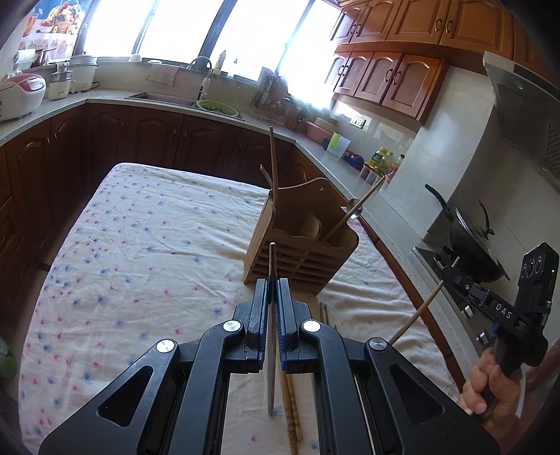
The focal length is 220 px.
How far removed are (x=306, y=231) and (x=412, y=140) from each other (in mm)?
1244

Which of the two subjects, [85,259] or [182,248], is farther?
[182,248]

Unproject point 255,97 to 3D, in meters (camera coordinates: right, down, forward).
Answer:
(-0.103, -0.989, 1.400)

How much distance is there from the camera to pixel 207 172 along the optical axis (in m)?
1.319

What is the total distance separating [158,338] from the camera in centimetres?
21.4

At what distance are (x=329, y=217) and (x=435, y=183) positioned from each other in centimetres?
75.6

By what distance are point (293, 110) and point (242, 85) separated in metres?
0.459

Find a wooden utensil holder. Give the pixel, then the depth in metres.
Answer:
(301, 252), 0.310 metres

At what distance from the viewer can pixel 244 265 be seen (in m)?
0.373

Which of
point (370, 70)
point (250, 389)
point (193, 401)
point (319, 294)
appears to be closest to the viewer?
point (193, 401)

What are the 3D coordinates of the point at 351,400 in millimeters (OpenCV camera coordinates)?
(21, 44, 40)

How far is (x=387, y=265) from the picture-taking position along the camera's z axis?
573 millimetres

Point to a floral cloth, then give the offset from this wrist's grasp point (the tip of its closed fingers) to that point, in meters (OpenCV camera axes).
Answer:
[147, 245], offset (-0.201, -0.009, 0.186)

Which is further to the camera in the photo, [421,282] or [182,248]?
[421,282]

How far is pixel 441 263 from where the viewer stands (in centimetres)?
60.7

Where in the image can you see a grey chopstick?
[271, 368]

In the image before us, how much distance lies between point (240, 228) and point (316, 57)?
201.2 centimetres

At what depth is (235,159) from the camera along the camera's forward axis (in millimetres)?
1311

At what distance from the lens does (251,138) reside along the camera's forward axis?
1251 mm

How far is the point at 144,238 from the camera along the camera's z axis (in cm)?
32.5
